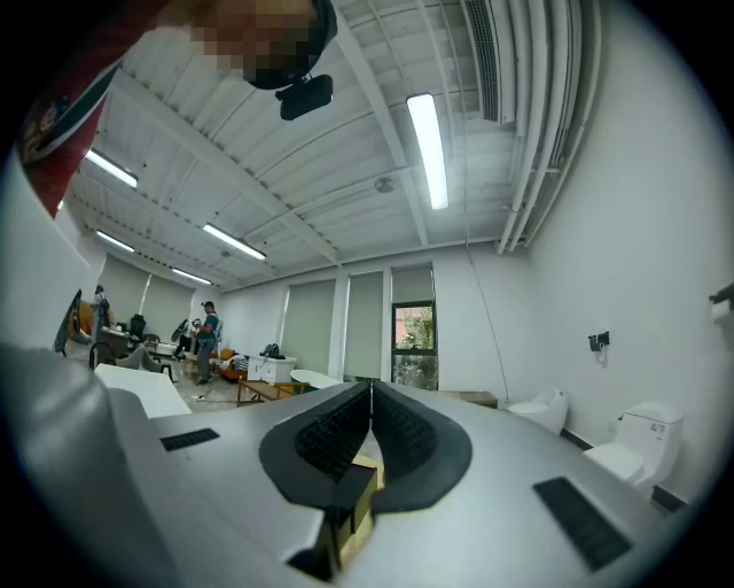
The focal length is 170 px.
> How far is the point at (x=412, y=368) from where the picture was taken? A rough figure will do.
291 centimetres or so.
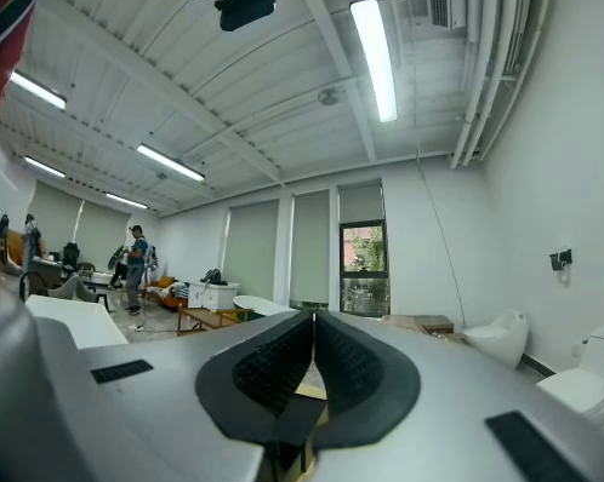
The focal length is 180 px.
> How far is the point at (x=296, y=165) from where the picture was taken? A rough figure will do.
331 centimetres or so.
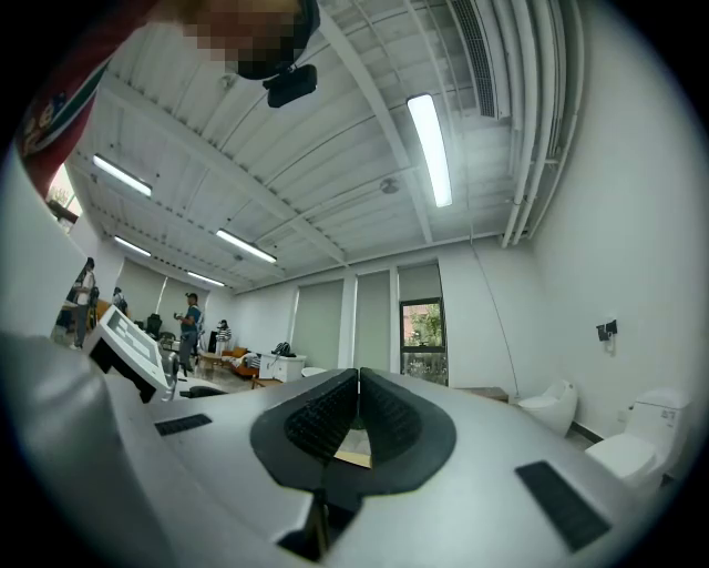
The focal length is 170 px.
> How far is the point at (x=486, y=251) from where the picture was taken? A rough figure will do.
246 centimetres or so.
